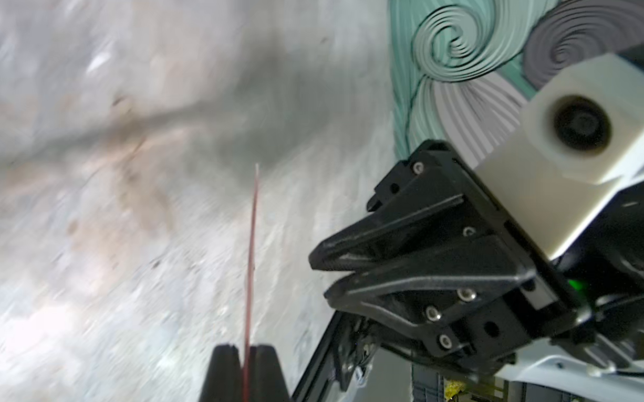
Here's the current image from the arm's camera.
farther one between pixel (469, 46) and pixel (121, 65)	pixel (469, 46)
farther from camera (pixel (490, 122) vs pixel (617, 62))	pixel (490, 122)
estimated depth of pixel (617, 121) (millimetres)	139
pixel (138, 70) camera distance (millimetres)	148
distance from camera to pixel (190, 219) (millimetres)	192
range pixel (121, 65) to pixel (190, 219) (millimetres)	86
